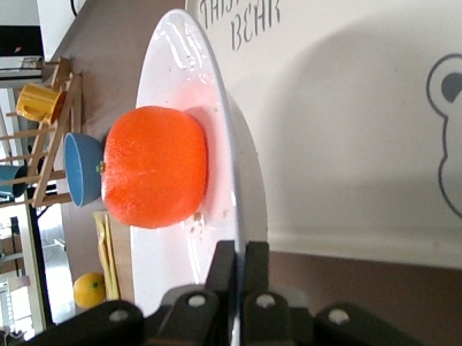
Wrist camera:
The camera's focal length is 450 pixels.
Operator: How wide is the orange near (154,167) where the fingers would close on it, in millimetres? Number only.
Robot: 57
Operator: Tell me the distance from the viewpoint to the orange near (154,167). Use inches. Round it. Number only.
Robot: 9
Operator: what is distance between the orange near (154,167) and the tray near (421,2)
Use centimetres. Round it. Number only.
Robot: 17
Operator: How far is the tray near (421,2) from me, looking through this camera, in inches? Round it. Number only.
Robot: 10
